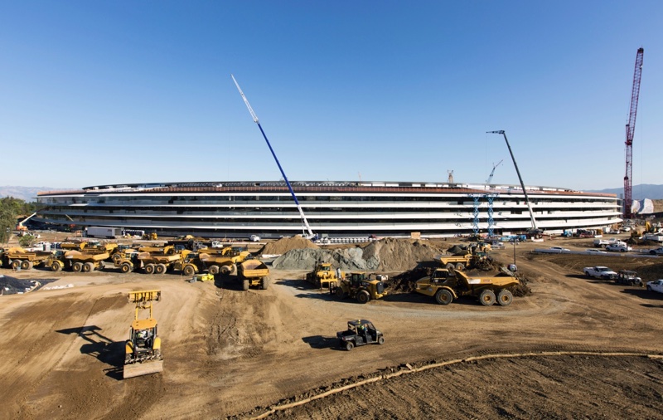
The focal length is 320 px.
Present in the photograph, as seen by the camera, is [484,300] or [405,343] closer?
[405,343]

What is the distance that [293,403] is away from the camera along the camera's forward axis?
10812 mm

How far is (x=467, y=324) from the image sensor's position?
18.7 meters

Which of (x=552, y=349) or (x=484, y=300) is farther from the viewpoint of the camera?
(x=484, y=300)

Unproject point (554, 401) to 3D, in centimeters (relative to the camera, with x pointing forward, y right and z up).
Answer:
(1084, 754, -647)

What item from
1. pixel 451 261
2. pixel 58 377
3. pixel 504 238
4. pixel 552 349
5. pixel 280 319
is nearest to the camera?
pixel 58 377

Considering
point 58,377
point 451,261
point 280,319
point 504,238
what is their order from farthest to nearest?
point 504,238
point 451,261
point 280,319
point 58,377

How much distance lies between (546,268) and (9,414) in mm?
44327

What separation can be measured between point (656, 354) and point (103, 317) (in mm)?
28138

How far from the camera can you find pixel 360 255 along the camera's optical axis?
128 feet

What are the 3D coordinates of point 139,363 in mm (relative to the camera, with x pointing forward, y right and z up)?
(12359, -7412, -5939)

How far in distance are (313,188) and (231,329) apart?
53468 millimetres

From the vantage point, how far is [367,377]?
40.9 feet

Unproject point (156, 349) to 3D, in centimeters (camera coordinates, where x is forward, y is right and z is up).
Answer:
(1272, -697, -552)

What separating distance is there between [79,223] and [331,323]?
285 ft

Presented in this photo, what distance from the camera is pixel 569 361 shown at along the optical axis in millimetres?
13945

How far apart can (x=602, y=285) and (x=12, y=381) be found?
39581mm

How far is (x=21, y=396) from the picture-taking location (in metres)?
11.3

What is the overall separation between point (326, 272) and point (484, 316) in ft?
42.7

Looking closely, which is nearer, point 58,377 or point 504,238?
point 58,377

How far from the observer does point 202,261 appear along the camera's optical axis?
31719 millimetres

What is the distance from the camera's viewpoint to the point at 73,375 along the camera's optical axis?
12.6 meters

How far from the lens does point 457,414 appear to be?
33.4ft
